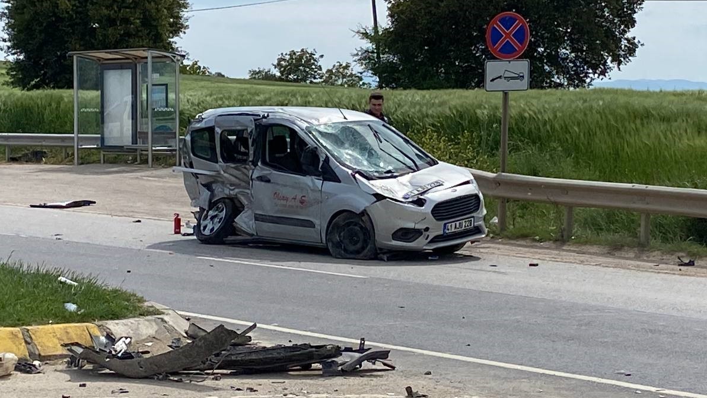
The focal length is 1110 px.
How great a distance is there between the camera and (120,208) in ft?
63.5

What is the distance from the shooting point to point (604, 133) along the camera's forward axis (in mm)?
21223

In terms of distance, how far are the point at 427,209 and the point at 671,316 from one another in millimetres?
3856

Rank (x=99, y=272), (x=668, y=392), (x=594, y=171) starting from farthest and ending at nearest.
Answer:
(x=594, y=171), (x=99, y=272), (x=668, y=392)

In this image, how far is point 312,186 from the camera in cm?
1356

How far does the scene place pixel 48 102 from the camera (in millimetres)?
34888

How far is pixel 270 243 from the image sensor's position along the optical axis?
1490 cm

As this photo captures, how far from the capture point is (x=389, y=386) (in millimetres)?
7028

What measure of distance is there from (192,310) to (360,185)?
12.3 ft

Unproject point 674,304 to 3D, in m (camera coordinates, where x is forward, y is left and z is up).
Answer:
(10.32, -2.98, -0.98)

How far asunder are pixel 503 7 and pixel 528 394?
167 feet

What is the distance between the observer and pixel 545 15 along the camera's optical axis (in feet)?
184

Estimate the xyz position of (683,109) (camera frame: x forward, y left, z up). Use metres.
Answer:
(22.46, -6.67, 1.80)

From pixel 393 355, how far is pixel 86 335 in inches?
87.6

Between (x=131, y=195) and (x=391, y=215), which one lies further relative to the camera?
(x=131, y=195)

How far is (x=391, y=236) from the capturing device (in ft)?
42.6

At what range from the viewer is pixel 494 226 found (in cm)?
1593

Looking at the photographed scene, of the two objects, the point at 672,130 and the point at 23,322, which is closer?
the point at 23,322

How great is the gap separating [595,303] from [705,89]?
22019mm

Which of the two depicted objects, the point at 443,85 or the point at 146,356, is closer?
the point at 146,356

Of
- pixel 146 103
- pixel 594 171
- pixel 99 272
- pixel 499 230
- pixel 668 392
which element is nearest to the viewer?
pixel 668 392

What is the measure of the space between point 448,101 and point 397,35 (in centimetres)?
3379

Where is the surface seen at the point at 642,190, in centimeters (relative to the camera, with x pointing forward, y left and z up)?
(1422, -370, 10)
